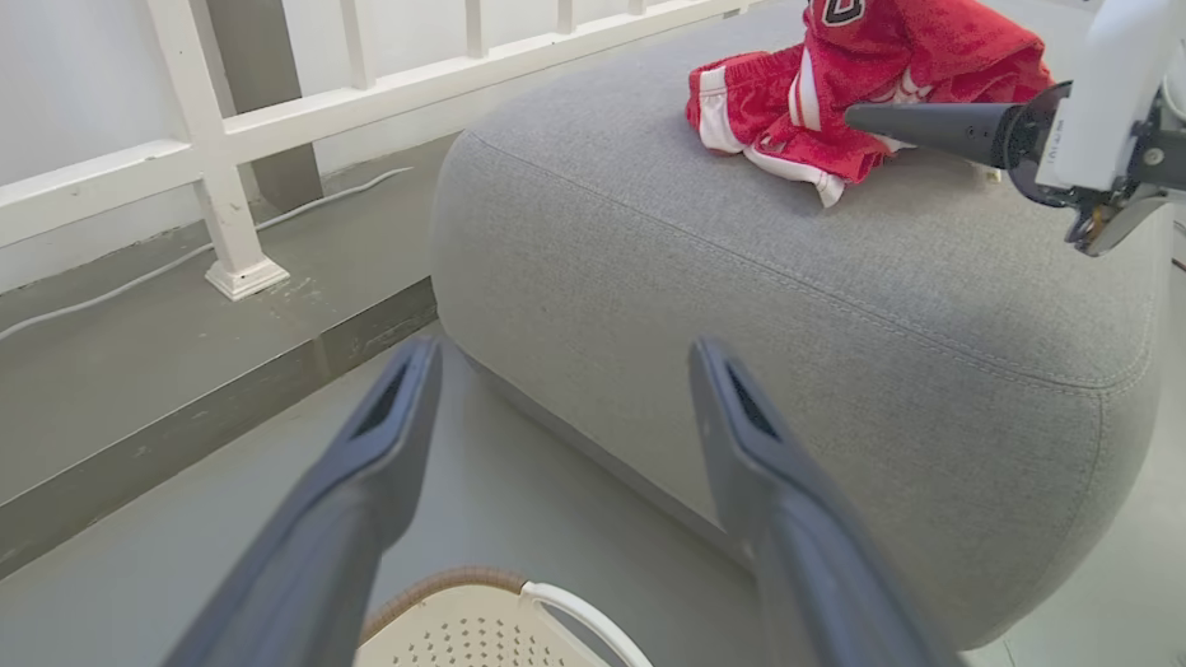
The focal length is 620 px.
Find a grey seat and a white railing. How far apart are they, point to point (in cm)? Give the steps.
Grey seat: pixel (943, 341), depth ≈ 33.0 cm
White railing: pixel (202, 167), depth ≈ 62.4 cm
Offset across the image ≈ 58.7 cm
Depth offset = 62.4 - 33.0 = 29.4 cm
Distance = sqrt(offset across the image^2 + depth offset^2) = sqrt(58.7^2 + 29.4^2) = 65.7 cm
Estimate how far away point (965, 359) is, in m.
0.325
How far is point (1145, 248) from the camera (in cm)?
38.3
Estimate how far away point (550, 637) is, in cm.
39.3
